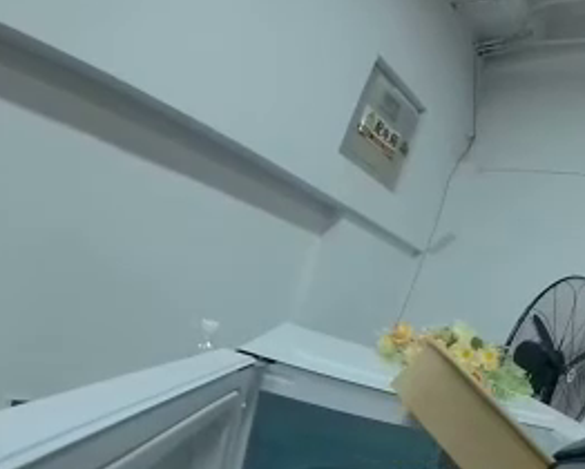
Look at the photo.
[request] Find the distance between the container at pixel (470, 414) and the camera. Give it in centimeters. If something is missing from the image, reply "unknown".
[reply] 16
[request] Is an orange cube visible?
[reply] no
[request] Give me the depth of the spot at pixel (574, 23). Give it in centimeters.
[reply] 157
[request] How far back from the lens is the spot at pixel (360, 329), in centimeters?
[reply] 173
